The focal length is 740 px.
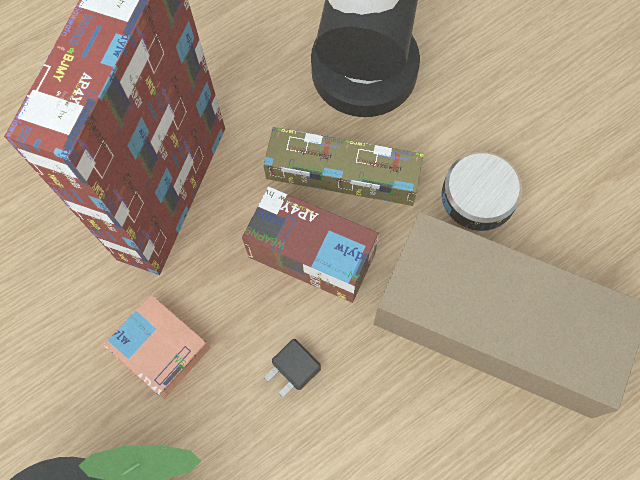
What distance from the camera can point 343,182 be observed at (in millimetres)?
823

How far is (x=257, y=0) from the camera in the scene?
941 millimetres

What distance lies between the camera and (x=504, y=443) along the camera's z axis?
2.493 ft

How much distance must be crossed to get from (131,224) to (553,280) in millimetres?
412

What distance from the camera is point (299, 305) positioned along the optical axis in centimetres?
81.1

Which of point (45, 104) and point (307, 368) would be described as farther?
point (307, 368)

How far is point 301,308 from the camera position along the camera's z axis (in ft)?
2.656

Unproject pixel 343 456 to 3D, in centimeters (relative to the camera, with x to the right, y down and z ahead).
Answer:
(2.4, 22.1, 75.8)

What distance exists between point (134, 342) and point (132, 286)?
0.077m

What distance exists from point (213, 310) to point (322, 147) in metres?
0.216

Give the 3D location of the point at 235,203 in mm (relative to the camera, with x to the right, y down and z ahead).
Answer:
(-97, -42, 851)

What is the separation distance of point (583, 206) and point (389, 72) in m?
0.269

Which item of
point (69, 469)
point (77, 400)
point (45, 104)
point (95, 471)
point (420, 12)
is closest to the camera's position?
point (95, 471)

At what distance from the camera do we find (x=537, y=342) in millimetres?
713

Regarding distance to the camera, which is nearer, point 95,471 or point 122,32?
point 95,471

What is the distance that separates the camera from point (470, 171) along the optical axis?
0.821 meters

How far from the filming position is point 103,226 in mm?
699

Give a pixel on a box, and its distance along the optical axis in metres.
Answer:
(157, 346), 0.767 metres
